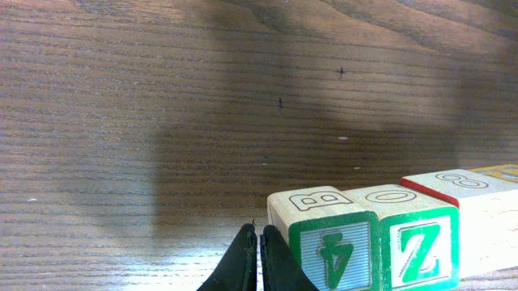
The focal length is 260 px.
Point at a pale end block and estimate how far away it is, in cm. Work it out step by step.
Location: (328, 226)
Endpoints: (284, 238), (379, 238)
Span in pixels = 379 - 284 = 95 px
Actual span ≈ 3.0 cm
Depth = focal length × actual span / span in pixels = 260 × 3.0 / 95 = 8.2 cm
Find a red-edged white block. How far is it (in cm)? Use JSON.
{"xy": [482, 194], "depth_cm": 8.9}
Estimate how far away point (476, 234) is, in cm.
8.8
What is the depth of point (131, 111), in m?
0.119
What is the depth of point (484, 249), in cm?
8.9
